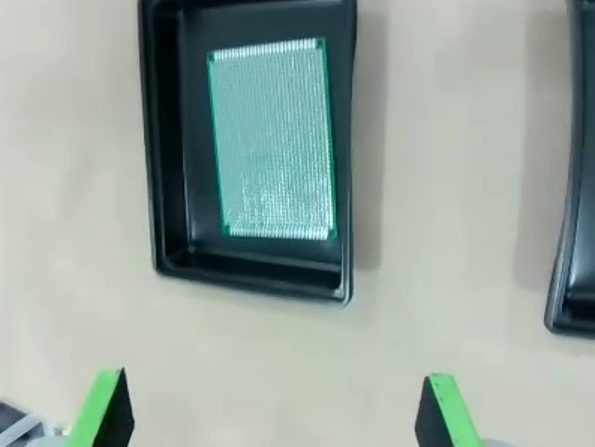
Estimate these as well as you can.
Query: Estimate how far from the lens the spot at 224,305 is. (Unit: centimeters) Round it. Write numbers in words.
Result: Thirty-seven centimetres
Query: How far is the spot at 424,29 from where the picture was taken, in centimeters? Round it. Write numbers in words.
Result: Twenty-eight centimetres
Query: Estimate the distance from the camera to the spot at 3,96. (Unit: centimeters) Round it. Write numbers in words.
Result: Forty-one centimetres
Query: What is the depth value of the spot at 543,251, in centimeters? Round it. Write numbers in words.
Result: Twenty-eight centimetres
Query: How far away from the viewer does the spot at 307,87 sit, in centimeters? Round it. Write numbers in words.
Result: Thirty-one centimetres
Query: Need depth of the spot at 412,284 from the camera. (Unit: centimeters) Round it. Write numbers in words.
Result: Thirty-two centimetres
